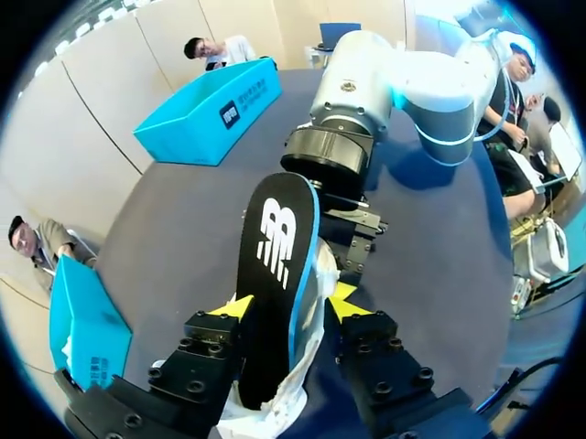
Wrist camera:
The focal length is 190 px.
[INFO] the surface at (128, 203) depth: 43 cm
[INFO] the surface at (215, 243) depth: 30 cm
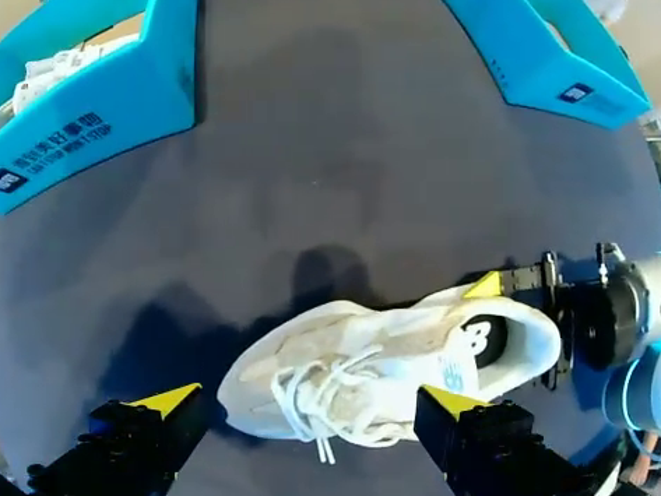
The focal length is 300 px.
[INFO] the surface at (510, 150) depth: 32 cm
[INFO] the surface at (189, 458) depth: 24 cm
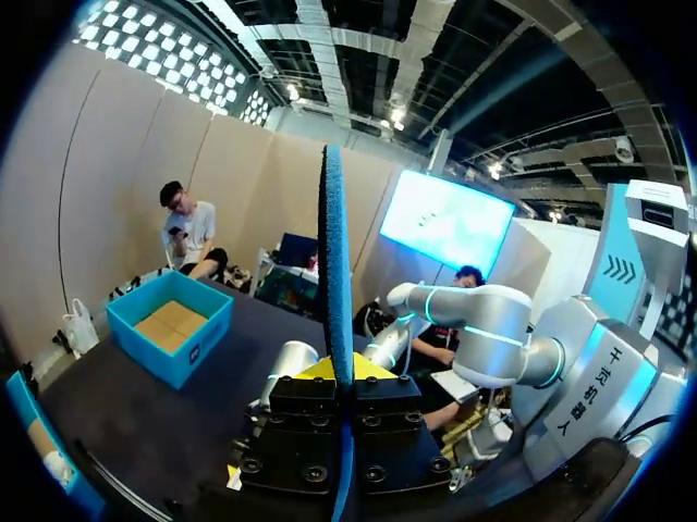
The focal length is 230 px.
[INFO] the surface at (452, 85) depth: 325 cm
[INFO] the surface at (396, 153) depth: 574 cm
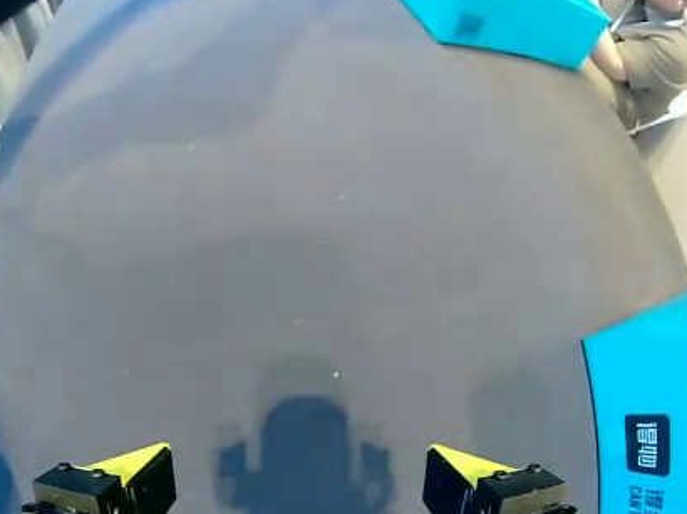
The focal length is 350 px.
[INFO] the surface at (451, 138) depth: 35 cm
[INFO] the surface at (196, 52) depth: 37 cm
